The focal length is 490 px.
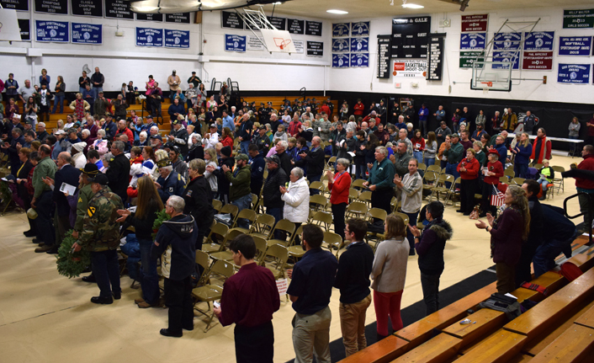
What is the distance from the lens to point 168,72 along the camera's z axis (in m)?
20.0

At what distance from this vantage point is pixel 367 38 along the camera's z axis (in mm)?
24341

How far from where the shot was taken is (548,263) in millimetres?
5459

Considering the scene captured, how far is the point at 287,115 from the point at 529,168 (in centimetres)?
830

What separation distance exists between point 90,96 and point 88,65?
1.50 meters

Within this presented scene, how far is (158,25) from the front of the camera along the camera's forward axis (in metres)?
19.4

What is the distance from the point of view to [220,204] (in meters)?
7.93

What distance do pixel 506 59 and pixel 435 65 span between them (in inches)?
130

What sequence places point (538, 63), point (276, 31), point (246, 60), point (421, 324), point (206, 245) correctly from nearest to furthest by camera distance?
1. point (421, 324)
2. point (206, 245)
3. point (276, 31)
4. point (538, 63)
5. point (246, 60)

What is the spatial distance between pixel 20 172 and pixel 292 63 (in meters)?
17.7

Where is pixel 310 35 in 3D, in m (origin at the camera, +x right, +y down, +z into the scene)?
(0.66, -7.35, 24.80)

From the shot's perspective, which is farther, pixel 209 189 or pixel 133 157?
pixel 133 157

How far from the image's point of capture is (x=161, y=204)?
5542 mm

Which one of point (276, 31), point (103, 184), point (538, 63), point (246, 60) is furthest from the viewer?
point (246, 60)

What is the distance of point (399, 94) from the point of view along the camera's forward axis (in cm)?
2350

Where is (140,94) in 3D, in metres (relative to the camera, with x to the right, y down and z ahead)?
(-5.88, -3.27, 18.73)

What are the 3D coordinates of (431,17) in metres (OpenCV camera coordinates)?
(5.95, -7.27, 21.62)

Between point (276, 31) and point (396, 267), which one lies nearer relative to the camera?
point (396, 267)

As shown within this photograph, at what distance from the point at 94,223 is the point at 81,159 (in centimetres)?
324

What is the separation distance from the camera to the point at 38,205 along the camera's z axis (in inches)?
297

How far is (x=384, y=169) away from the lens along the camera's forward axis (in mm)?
7482

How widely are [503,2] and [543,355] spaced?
16.7 m

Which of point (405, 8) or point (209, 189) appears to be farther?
point (405, 8)
